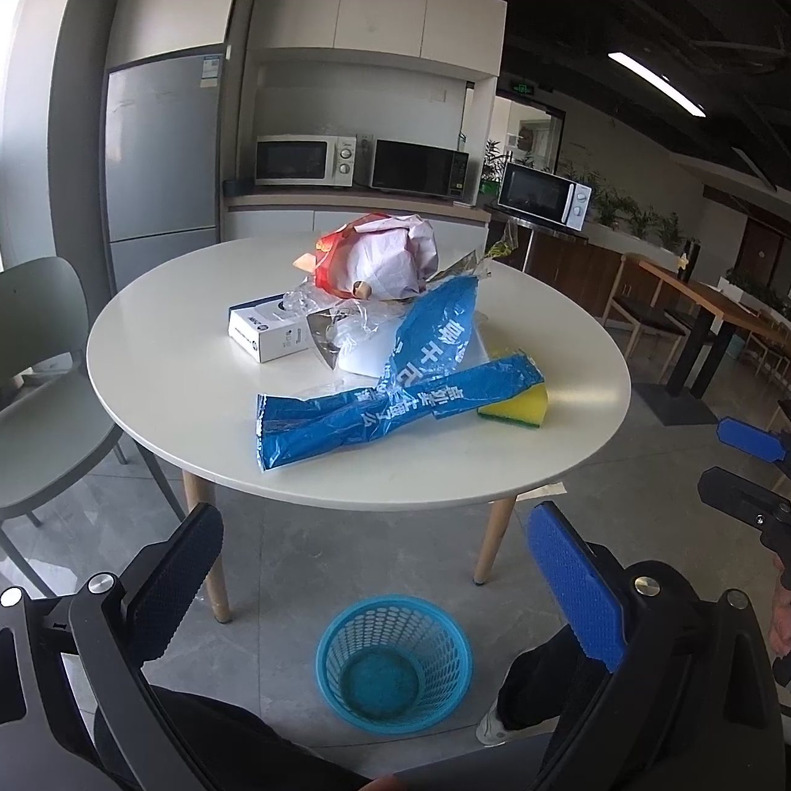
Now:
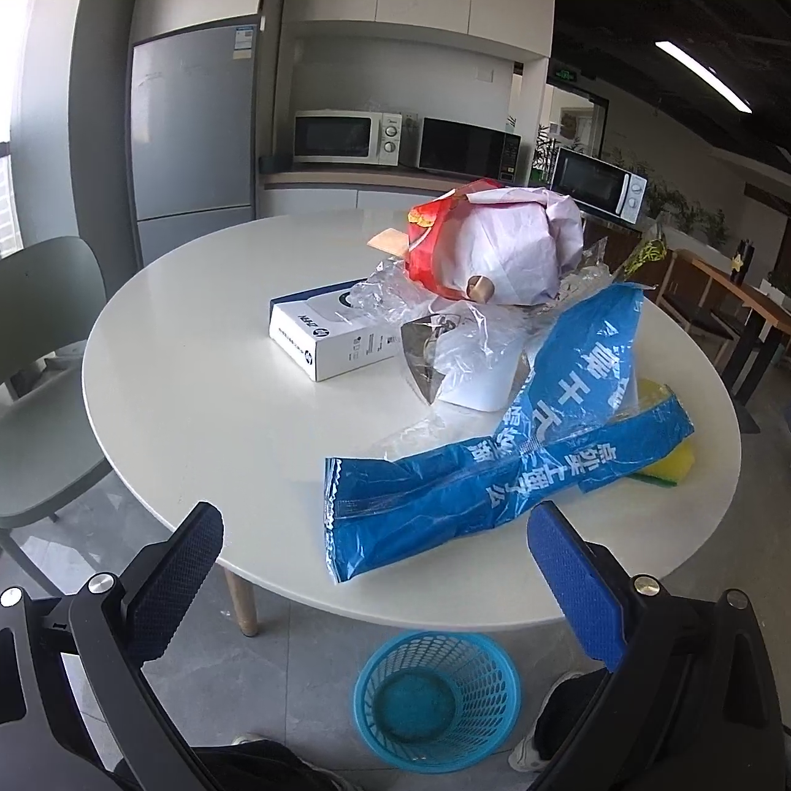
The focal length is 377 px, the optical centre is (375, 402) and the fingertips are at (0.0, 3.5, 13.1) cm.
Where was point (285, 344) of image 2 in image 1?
[239, 339]
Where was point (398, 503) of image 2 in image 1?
[304, 424]
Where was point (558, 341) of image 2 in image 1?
[418, 321]
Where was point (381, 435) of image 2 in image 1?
[298, 390]
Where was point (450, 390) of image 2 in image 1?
[343, 358]
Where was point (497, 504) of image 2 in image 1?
[369, 425]
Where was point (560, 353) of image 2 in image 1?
[421, 329]
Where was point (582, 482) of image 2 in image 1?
[433, 411]
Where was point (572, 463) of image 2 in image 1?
[422, 398]
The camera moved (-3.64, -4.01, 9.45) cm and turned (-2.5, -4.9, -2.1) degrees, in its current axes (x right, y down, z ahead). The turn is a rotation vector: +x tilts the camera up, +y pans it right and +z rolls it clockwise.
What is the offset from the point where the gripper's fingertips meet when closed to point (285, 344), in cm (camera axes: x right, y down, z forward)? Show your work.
Same point in image 1: (239, 339)
Lens distortion: too large to triangulate
Depth by eye ~ 26.3 cm
Right of the camera = (x - centre x) * depth / focal length = (285 - 375) * 26.3 / 377 = -6.3 cm
Down from the camera = (y - centre y) * depth / focal length = (344 - 402) * 26.3 / 377 = -4.0 cm
From the fingertips = (right, down, depth) - fingertips = (-6.3, -4.0, 26.3) - (0.0, 3.5, 13.1) = (-6.3, -7.5, 13.2) cm
If I closed now, would that point be between the fingertips? no
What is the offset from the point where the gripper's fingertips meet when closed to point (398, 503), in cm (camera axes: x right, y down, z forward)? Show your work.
Same point in image 1: (304, 424)
Lens distortion: small
Without the rotation = (304, 424) rotated by (2.5, 4.9, 2.1) degrees = (337, 405)
Parallax in y = 405 - 503 = -98 px
Pixels from centre = 405 - 402 = 3 px
Depth = (focal length * move down - pixels from centre * move ahead) / parallax = (377 * (-4.01) - 3 * 9.45) / (-98) = (-1511.77 - 28.35) / (-98) = -1540.12 / (-98) = 15.7 cm
Right of the camera = (x - centre x) * depth / focal length = (398 - 375) * 15.7 / 377 = 1.0 cm
Down from the camera = (y - centre y) * depth / focal length = (503 - 402) * 15.7 / 377 = 4.2 cm
From the fingertips = (right, down, depth) - fingertips = (1.0, 4.2, 15.7) - (0.0, 3.5, 13.1) = (1.0, 0.7, 2.6) cm
If I closed now, would that point be between the fingertips? no
